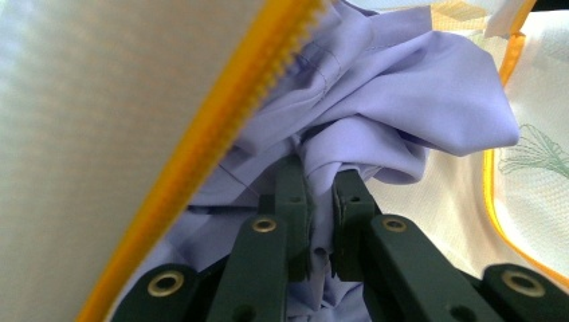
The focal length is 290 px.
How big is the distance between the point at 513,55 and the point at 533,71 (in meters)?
0.017

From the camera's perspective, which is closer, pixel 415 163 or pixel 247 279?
pixel 247 279

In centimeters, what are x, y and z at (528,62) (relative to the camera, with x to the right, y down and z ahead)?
(17.6, -7.1, 20.9)

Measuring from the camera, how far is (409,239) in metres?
0.065

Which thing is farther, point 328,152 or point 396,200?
point 396,200

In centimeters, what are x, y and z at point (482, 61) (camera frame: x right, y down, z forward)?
(6.4, -3.3, 9.4)

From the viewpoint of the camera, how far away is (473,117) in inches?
3.56

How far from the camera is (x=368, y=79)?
95 mm

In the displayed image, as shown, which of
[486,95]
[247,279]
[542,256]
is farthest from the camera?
[542,256]

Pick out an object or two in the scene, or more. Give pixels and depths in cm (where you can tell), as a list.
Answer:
- yellow zipper (222, 128)
- purple cloth (431, 87): 9.1 cm

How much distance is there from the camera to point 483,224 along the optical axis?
158 mm

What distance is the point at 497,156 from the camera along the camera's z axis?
0.573 ft

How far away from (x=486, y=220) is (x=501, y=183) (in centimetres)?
2.5

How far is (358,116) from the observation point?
3.86 inches

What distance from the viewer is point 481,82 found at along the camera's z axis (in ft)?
0.299

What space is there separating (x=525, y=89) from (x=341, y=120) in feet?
0.602

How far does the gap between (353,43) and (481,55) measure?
4.3cm

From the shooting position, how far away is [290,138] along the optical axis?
100 millimetres
